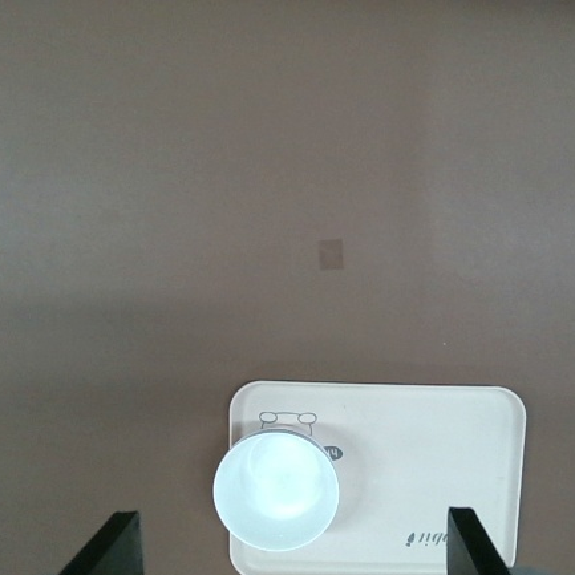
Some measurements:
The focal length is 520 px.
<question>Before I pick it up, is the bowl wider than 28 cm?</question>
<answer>No</answer>
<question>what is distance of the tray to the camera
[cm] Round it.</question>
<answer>Approximately 54 cm</answer>
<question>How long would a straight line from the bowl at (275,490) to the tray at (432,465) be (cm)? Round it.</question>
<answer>Approximately 17 cm</answer>
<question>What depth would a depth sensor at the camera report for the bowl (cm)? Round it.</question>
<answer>Approximately 53 cm</answer>
